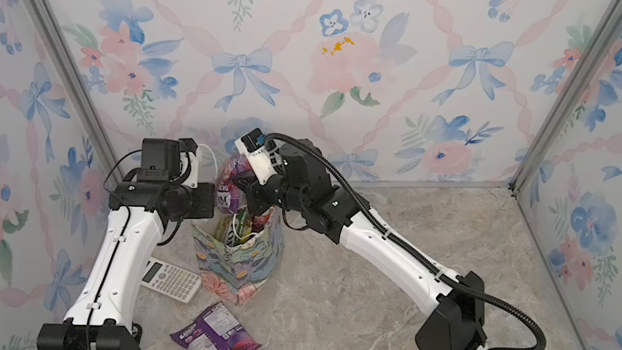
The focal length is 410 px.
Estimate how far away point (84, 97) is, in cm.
101.0
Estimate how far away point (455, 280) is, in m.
0.578
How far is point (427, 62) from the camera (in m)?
0.987
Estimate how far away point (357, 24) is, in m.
0.918
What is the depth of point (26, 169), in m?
0.847
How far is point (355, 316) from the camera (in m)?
0.967
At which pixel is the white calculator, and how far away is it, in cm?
(180, 284), 99.8 cm
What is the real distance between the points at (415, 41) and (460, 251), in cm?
53.0
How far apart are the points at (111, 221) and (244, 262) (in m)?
0.327
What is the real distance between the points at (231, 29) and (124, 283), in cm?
66.8
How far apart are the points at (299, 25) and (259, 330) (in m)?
0.688
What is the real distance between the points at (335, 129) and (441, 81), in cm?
28.6
